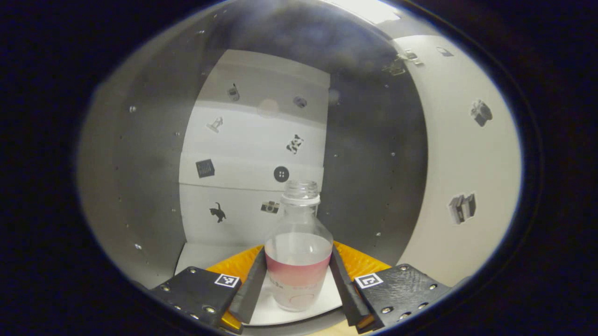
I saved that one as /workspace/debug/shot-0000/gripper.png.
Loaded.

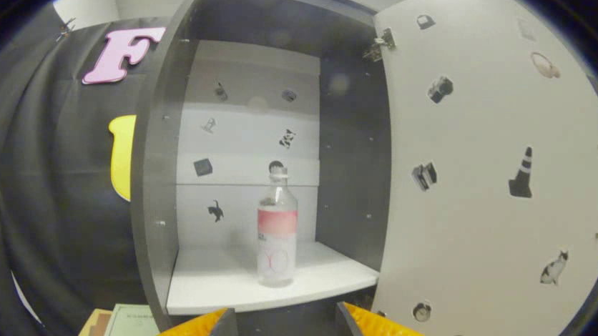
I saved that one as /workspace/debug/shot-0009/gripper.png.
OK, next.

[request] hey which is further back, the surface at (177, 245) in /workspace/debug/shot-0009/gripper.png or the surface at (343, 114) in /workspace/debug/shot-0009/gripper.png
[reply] surface at (343, 114) in /workspace/debug/shot-0009/gripper.png
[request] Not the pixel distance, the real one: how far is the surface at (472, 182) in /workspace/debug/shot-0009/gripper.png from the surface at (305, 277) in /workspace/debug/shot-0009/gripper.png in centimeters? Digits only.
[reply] 29.9
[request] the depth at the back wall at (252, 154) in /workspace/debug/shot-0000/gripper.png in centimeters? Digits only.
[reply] 31.1
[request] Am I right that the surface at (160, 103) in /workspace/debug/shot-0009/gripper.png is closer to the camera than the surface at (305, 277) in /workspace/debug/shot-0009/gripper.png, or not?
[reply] Yes.
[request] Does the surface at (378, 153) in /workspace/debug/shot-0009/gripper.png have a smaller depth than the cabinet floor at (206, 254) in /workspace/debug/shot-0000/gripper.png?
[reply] No.
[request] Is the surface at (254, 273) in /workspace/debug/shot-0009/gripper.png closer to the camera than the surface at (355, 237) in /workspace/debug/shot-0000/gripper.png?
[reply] No.
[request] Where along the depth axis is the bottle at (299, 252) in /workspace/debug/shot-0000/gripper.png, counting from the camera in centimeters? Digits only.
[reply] 9.5
